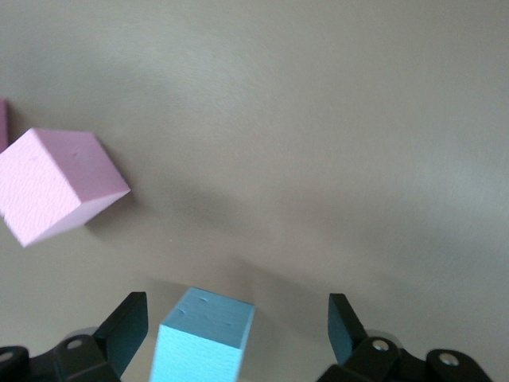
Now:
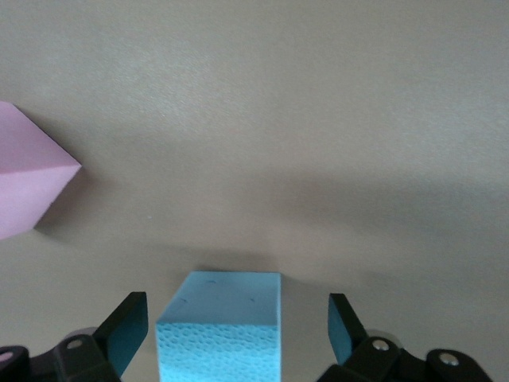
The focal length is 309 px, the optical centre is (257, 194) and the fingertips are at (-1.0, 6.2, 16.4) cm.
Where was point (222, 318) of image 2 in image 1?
[206, 334]
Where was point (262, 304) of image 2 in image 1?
[235, 329]
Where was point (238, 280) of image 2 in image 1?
[223, 304]
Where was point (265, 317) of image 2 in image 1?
[234, 341]
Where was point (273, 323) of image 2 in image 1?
[239, 347]
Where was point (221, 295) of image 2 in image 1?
[209, 315]
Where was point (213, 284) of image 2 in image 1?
[204, 303]
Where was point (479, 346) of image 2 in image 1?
out of view
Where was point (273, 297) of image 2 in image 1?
[243, 324]
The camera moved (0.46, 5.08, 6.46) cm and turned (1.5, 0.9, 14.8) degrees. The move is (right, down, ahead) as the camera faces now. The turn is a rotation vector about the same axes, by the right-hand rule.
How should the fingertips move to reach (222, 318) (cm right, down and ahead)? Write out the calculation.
Same point in image 1: (206, 334)
Lens distortion: small
Corrected for the turn = (206, 334) rotated by (-1.5, -0.9, -14.8) degrees = (239, 353)
Shift in y = 353 - 318 = 35 px
Pixels from centre = 353 - 194 = 159 px
Depth = (focal length × move down - pixels from centre × move ahead) / shift = (309 × 5.08 - 159 × 6.46) / 35 = (1569.72 - 1027.14) / 35 = 542.58 / 35 = 15.5 cm
Right of the camera = (x - centre x) × depth / focal length = (222 - 257) × 15.5 / 309 = -1.8 cm
Down from the camera = (y - centre y) × depth / focal length = (318 - 194) × 15.5 / 309 = 6.2 cm
Offset = (right, down, depth) - fingertips = (-1.8, 6.2, 15.5) - (-1.0, 6.2, 16.4) = (-0.8, 0.0, -0.9) cm
Is that point where the fingertips would close? yes
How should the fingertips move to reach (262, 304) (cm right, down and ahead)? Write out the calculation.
Same point in image 1: (235, 329)
Lens distortion: small
Corrected for the turn = (235, 329) rotated by (-1.5, -0.9, -14.8) degrees = (267, 341)
Shift in y = 341 - 304 = 37 px
Pixels from centre = 341 - 194 = 147 px
Depth = (focal length × move down - pixels from centre × move ahead) / shift = (309 × 5.08 - 147 × 6.46) / 37 = (1569.72 - 949.62) / 37 = 620.1 / 37 = 16.8 cm
Right of the camera = (x - centre x) × depth / focal length = (262 - 257) × 16.8 / 309 = 0.3 cm
Down from the camera = (y - centre y) × depth / focal length = (304 - 194) × 16.8 / 309 = 6.0 cm
Offset = (right, down, depth) - fingertips = (0.3, 6.0, 16.8) - (-1.0, 6.2, 16.4) = (1.3, -0.2, 0.4) cm
Is that point where the fingertips would close? yes
